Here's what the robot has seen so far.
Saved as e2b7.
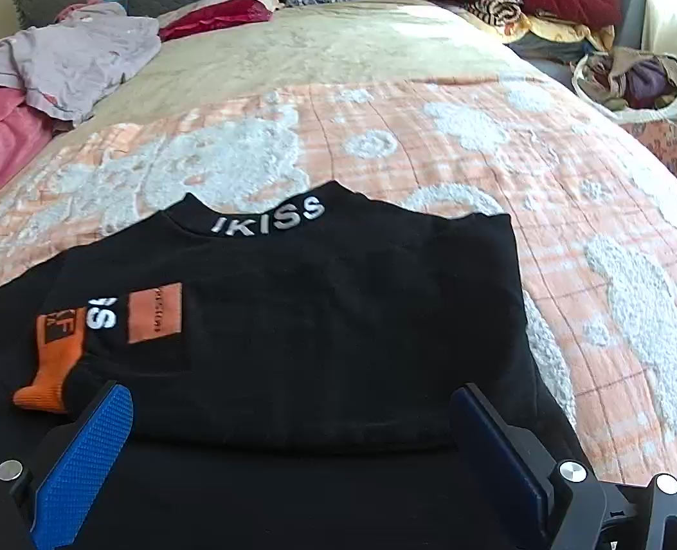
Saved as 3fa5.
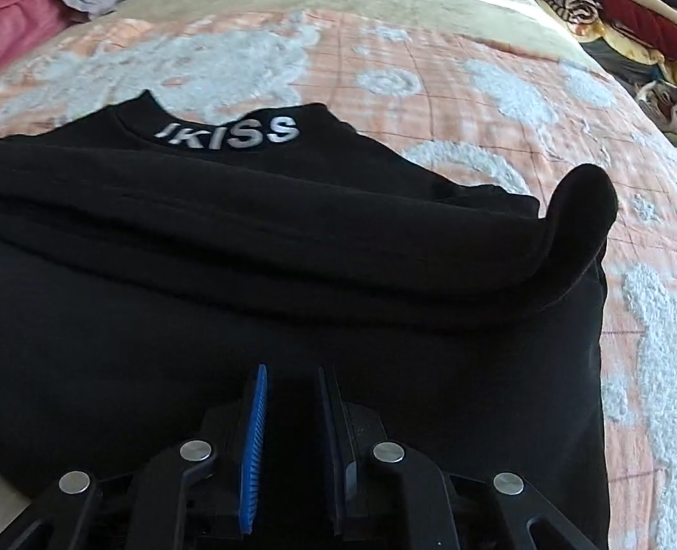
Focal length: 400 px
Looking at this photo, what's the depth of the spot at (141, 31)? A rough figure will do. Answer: ~44 centimetres
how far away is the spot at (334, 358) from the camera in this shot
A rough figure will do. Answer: ~13 centimetres
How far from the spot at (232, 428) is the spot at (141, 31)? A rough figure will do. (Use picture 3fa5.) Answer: ~58 centimetres
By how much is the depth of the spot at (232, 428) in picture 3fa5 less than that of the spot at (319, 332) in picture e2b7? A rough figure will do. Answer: 16 centimetres
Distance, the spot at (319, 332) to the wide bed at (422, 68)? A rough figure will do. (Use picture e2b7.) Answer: ~59 centimetres
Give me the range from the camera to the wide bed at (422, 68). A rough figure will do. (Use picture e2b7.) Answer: ~64 centimetres
